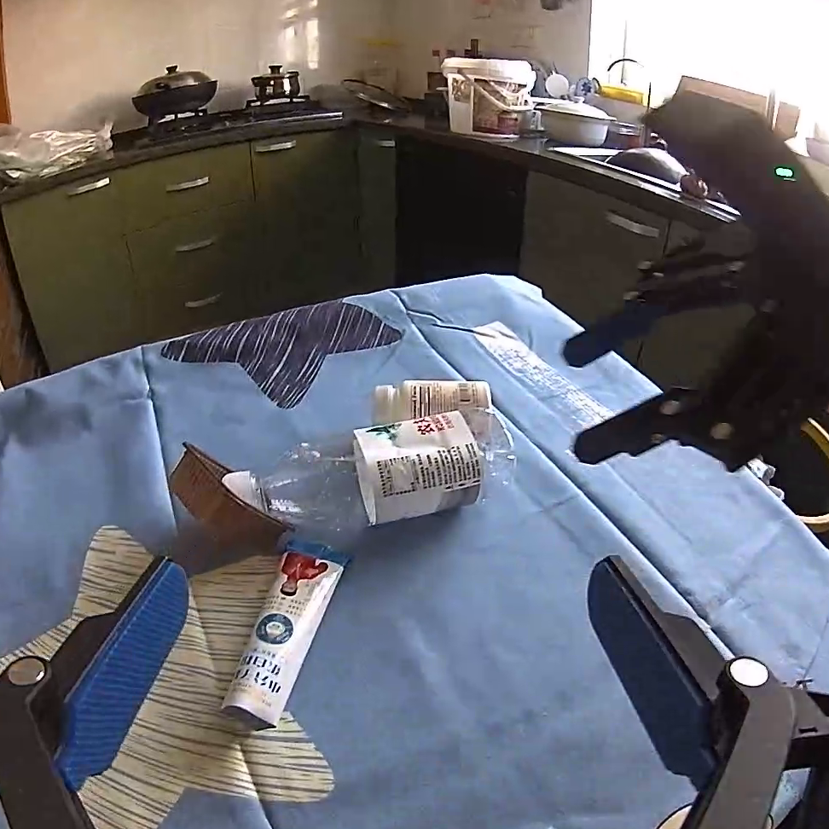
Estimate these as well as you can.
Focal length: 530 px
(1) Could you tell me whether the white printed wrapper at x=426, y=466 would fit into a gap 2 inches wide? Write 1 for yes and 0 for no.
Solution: 0
